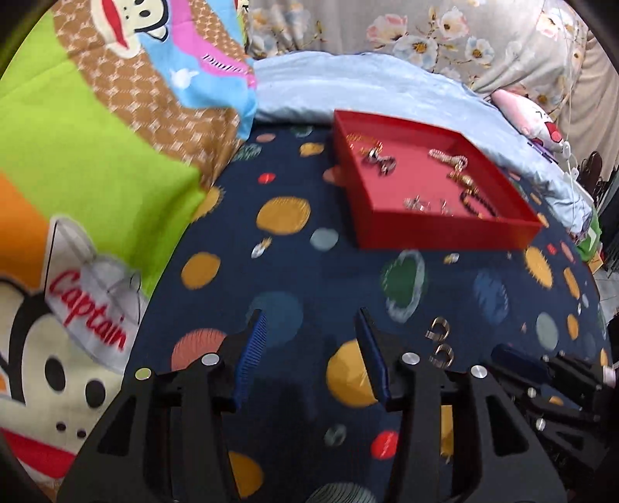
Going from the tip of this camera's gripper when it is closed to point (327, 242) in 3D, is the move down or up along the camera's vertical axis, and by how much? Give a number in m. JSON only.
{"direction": "up", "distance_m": 0.043}

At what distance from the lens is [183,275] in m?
0.179

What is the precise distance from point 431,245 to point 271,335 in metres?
0.160

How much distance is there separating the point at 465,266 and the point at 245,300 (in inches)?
8.02

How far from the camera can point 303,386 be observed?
0.133 metres

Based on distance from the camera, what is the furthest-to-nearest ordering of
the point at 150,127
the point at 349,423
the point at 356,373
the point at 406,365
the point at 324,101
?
the point at 324,101, the point at 150,127, the point at 356,373, the point at 349,423, the point at 406,365

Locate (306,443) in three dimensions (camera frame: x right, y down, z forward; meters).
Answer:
(-0.002, 0.115, 0.109)

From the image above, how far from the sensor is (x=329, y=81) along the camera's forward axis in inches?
18.49

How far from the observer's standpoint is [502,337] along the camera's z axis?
0.152m

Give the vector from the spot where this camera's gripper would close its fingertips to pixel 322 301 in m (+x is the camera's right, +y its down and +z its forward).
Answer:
(0.009, 0.002, 0.042)

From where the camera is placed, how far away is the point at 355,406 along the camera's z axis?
0.125 meters

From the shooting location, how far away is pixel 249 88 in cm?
35.0

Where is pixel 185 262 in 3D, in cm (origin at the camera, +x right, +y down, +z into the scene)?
(-10.8, 0.9, 18.8)

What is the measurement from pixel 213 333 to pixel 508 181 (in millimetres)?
387

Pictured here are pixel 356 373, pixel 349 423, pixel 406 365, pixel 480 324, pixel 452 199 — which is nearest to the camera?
pixel 406 365

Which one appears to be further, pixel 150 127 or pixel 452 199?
pixel 452 199

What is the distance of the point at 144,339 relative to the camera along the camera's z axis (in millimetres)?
141

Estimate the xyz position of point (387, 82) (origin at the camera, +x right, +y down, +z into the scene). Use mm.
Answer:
(243, -529, 580)

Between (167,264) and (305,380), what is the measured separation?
0.153 metres

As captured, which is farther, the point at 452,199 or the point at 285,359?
the point at 452,199

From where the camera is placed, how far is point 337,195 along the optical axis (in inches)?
9.88

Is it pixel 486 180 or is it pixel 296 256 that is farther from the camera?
pixel 486 180

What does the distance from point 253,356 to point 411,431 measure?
70 mm

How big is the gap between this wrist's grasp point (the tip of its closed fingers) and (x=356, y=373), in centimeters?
5.6

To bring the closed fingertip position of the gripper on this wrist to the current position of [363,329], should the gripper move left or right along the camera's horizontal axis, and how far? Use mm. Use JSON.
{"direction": "right", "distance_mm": 24}

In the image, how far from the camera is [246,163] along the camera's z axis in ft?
0.958

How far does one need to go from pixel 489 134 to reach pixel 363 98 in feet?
1.192
